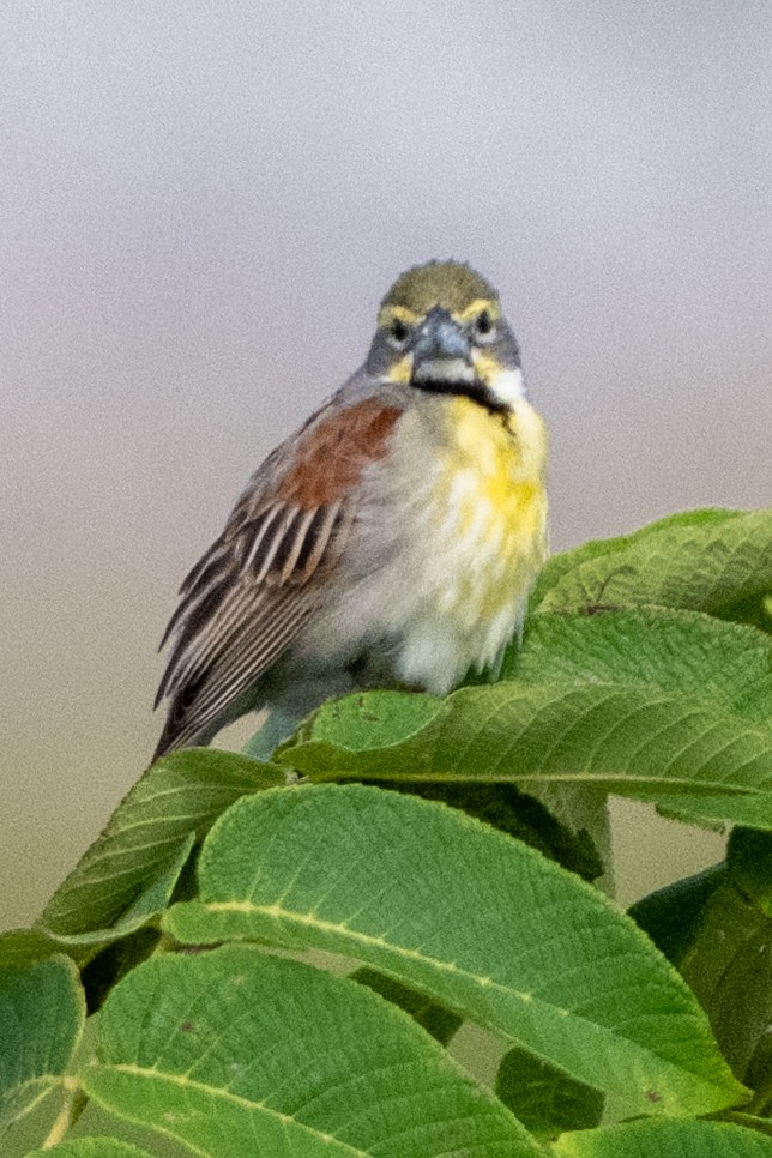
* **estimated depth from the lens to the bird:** 20 in
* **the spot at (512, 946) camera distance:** 11 in
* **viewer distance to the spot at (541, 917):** 11 in
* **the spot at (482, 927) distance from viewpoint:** 11 in
